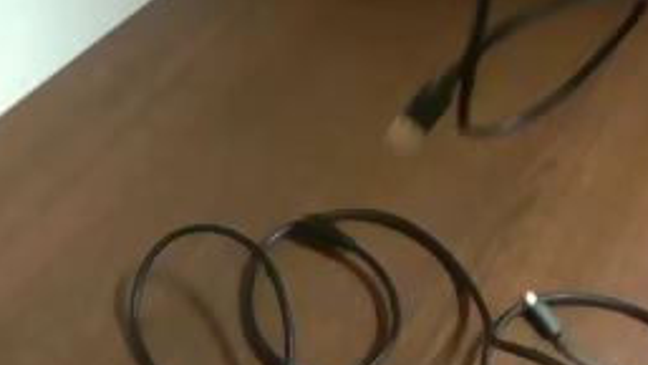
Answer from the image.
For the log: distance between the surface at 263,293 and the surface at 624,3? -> 0.48 meters.
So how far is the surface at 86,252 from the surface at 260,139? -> 0.17 meters.
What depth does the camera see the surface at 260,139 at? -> 0.66 meters.
